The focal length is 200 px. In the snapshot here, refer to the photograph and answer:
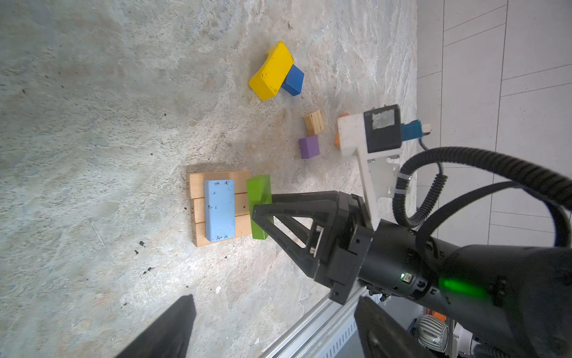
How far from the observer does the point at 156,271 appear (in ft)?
0.675

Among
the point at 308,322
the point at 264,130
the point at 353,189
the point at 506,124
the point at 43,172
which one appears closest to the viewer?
the point at 43,172

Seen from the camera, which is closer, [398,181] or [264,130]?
[398,181]

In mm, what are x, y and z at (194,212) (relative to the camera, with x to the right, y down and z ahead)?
(-86, 21, 212)

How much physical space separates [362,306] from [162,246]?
0.196 m

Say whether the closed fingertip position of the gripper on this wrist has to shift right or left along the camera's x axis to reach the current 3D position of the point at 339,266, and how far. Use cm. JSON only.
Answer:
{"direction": "right", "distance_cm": 5.0}

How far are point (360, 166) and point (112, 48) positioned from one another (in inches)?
9.12

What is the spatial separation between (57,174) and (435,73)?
2.832 feet

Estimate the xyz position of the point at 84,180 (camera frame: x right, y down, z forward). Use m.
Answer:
(-0.160, -0.009, 0.167)

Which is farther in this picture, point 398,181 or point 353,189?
point 353,189

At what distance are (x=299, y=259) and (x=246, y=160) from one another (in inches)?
5.41

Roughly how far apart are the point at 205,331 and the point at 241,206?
14.8cm

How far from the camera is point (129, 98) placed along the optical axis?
7.16 inches

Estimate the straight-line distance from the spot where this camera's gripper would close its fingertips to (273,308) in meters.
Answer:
0.247

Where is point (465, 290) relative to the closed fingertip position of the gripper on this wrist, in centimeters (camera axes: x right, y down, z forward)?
(11.6, 0.5, 2.7)

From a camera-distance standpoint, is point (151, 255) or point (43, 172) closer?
point (43, 172)

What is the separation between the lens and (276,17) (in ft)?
0.898

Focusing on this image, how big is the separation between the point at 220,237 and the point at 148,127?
12.4 centimetres

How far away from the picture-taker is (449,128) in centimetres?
62.2

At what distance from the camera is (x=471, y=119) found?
0.585 meters

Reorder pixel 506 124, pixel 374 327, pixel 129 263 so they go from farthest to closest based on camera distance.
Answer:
pixel 506 124, pixel 129 263, pixel 374 327

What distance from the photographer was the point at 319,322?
0.382 meters

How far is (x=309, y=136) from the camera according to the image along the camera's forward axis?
12.15 inches

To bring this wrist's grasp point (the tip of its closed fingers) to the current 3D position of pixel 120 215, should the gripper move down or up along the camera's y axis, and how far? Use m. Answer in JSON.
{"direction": "up", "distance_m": 0.030}

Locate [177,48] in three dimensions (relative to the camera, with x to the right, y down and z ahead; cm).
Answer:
(-10.0, -13.5, 20.2)

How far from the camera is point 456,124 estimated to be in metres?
0.609

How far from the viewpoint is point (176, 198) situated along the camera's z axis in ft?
0.697
